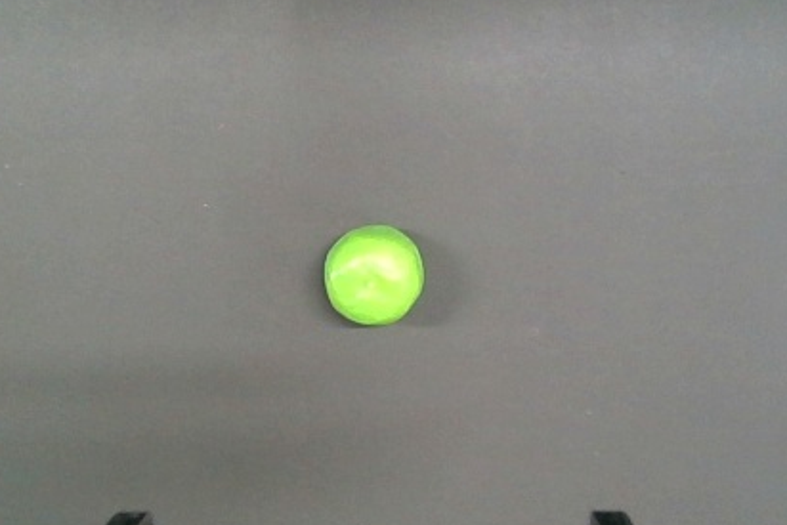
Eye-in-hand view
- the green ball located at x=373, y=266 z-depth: 543 millimeters
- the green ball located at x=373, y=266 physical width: 73 millimeters
